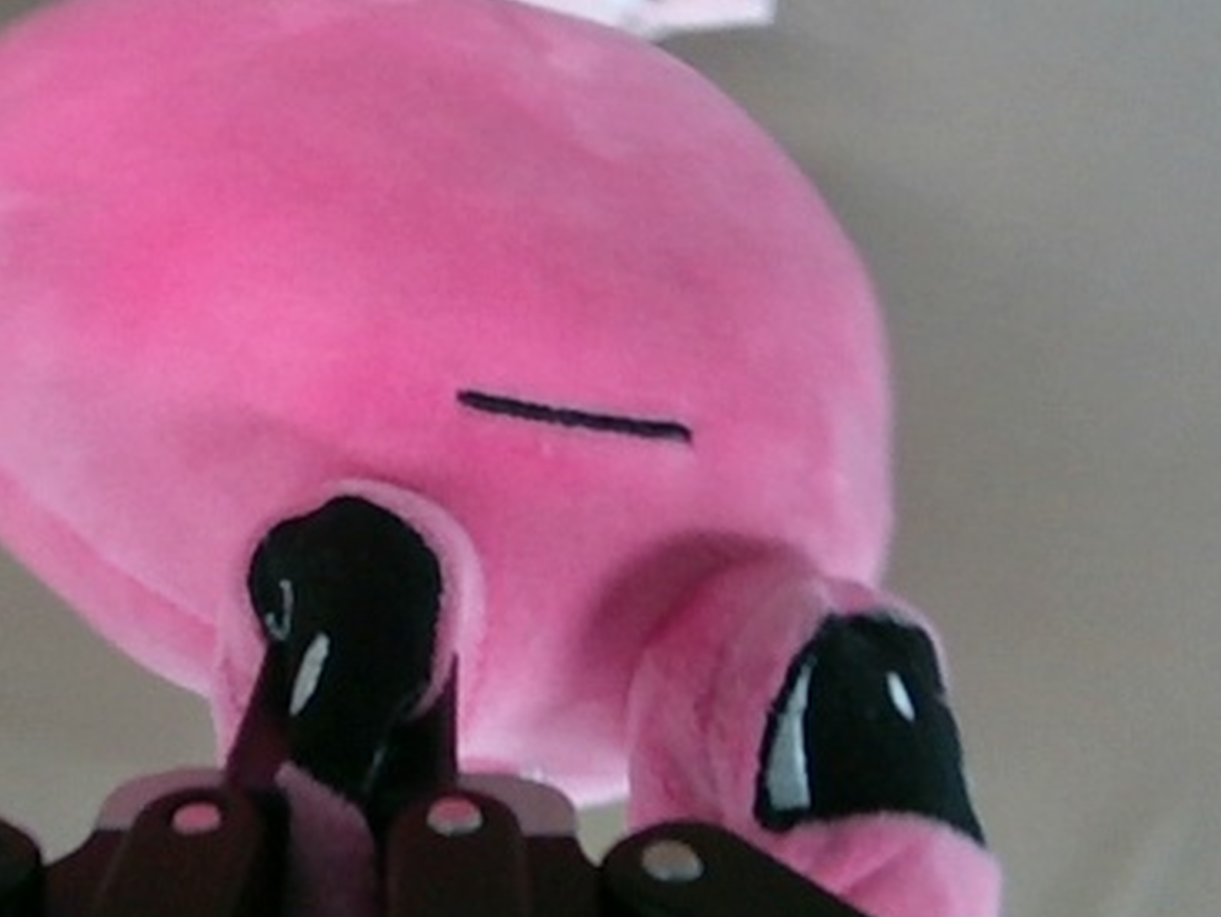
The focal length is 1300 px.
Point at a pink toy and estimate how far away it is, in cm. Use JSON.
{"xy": [365, 318], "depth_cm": 17.7}
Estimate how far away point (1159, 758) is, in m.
0.713
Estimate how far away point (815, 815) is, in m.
0.144
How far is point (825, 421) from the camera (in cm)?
18.6
